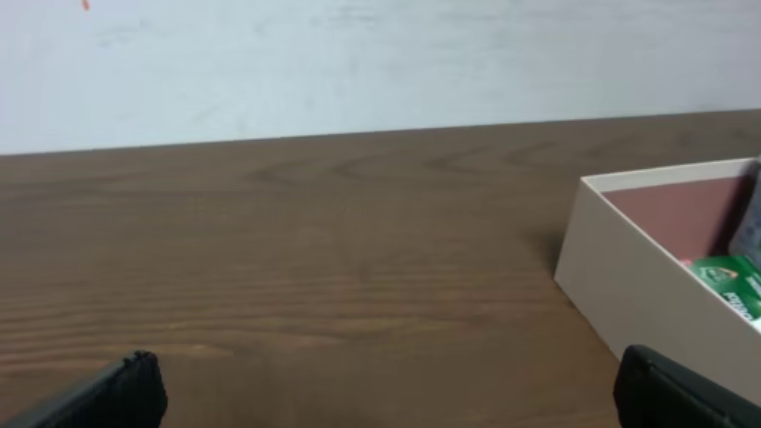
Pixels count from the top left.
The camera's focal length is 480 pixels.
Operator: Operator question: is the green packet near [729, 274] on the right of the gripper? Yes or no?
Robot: Yes.
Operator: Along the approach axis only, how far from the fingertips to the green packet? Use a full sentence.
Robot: Depth-wise, along the approach, the green packet lies in front of the fingers by 202 millimetres.
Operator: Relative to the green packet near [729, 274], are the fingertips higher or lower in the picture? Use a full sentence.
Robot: The fingertips are lower in the picture.
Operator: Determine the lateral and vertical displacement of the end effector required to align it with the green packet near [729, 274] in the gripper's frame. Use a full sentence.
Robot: The sideways and vertical offset from the gripper's axis to the green packet near [729, 274] is 244 millimetres to the right and 116 millimetres down.
